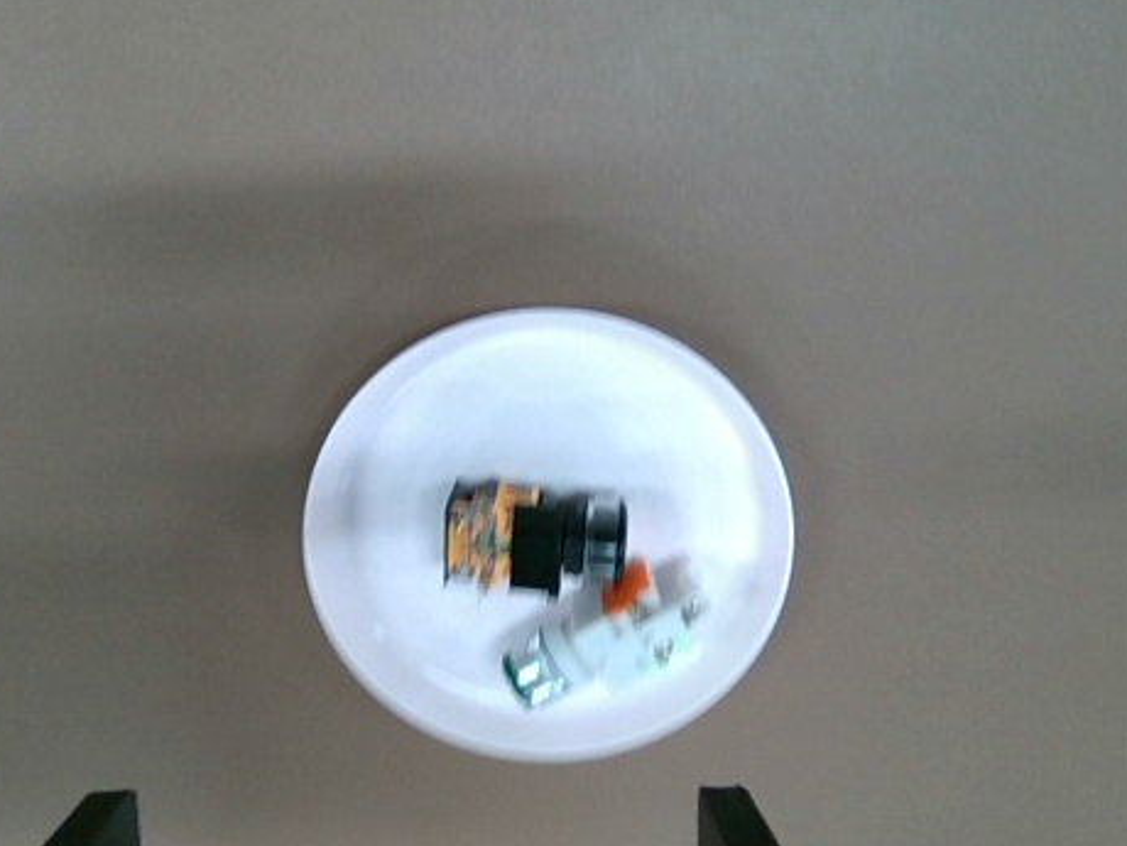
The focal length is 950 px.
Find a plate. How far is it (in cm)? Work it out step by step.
Pixel: (537, 396)
Edge pixels: (305, 535), (792, 535)
Apparent span = 792 - 305 = 487 px
Actual span ≈ 18.5 cm
Distance from the camera = focal length × actual span / apparent span = 950 × 18.5 / 487 = 36.1 cm
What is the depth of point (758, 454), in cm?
35.0
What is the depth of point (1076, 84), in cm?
31.1
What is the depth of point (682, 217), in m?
0.33
